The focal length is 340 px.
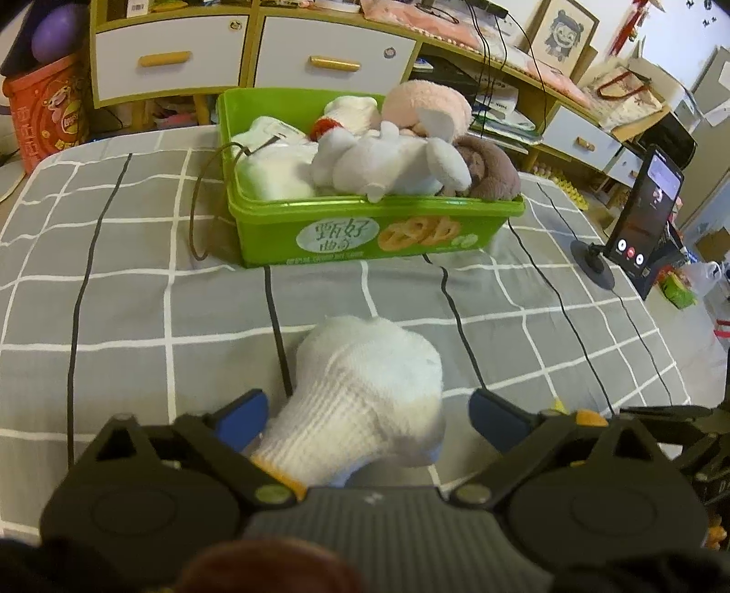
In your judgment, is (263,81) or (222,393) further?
(263,81)

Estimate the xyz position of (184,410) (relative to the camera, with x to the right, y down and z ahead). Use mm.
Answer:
(-105, 54, 163)

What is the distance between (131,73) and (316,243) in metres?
0.752

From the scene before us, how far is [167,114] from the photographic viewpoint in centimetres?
66.7

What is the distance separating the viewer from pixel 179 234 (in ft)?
0.735

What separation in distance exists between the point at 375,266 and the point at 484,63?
837 millimetres

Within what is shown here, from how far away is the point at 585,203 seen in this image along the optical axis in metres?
1.291

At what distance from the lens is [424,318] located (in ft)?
0.834

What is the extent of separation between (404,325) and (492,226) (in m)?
0.137

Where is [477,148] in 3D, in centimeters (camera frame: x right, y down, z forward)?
(8.7, -13.6, 24.8)

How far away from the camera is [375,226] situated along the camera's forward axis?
23.8 cm

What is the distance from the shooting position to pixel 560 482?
58 mm

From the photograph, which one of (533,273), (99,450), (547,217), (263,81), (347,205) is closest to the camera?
(99,450)

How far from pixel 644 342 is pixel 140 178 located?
1.995 feet

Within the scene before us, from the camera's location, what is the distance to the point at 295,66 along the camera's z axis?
624 mm

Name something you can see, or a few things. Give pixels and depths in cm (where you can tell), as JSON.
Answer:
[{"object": "green plastic bin", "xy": [365, 232], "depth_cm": 24.0}, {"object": "red snack box", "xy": [45, 110]}, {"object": "stand", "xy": [593, 266], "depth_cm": 38.5}, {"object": "white knitted plush", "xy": [365, 387], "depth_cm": 13.4}]

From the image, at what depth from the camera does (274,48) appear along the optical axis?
0.567m

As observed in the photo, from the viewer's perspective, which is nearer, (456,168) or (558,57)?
(456,168)
